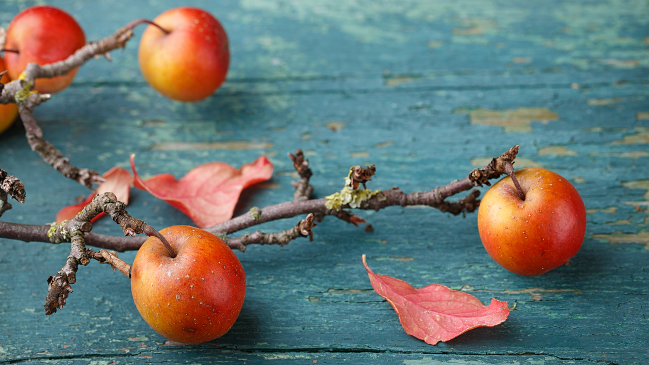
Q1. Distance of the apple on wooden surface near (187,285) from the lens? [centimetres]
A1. The camera is 20.3 cm from the apple on wooden surface near (187,285).

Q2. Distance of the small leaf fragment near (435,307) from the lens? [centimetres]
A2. The camera is 23.0 cm from the small leaf fragment near (435,307).

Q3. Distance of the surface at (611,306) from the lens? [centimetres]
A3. The camera is 23.3 cm from the surface at (611,306).

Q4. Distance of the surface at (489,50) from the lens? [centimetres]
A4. The camera is 33.4 cm from the surface at (489,50).

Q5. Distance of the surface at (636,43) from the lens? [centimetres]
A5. The camera is 33.3 cm from the surface at (636,43).

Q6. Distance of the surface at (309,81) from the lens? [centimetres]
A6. The camera is 32.6 cm from the surface at (309,81).

